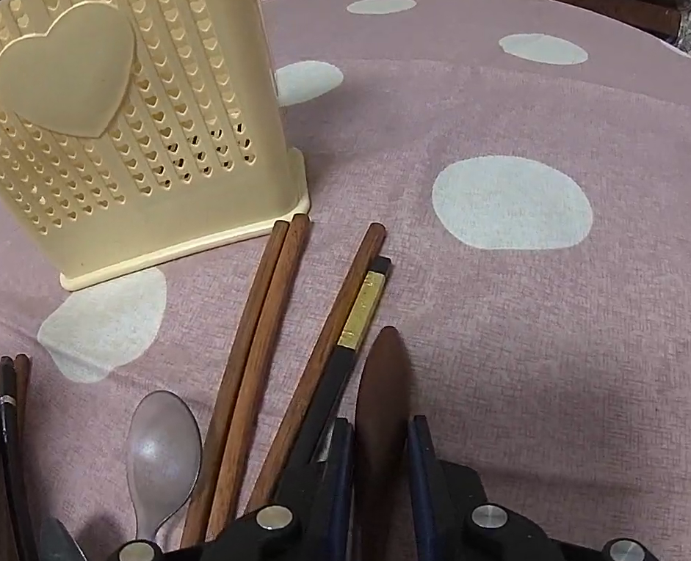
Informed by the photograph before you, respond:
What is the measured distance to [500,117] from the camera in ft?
0.743

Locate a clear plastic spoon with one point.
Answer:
(163,452)

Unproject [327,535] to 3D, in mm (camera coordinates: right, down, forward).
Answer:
(-4, 45, 70)

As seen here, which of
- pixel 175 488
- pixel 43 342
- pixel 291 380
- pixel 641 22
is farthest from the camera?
pixel 641 22

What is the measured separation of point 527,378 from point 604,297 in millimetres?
47

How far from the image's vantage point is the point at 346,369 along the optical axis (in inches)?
5.43

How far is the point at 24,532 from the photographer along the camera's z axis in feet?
0.359

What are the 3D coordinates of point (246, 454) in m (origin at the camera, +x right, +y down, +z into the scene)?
(-0.031, 0.053, 0.129)

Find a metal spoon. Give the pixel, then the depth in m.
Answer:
[382, 400], 0.123 m

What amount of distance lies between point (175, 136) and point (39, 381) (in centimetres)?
12.1

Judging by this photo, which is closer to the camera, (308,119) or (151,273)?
(151,273)

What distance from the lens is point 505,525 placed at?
0.067 metres

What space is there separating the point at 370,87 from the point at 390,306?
0.172 m

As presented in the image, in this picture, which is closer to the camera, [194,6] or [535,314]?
[194,6]

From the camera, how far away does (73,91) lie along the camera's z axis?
126 mm

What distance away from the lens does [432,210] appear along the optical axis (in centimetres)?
18.4

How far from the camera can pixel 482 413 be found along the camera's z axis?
0.412 feet

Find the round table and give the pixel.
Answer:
[598,299]

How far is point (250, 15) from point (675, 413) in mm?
188

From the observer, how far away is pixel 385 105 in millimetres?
249
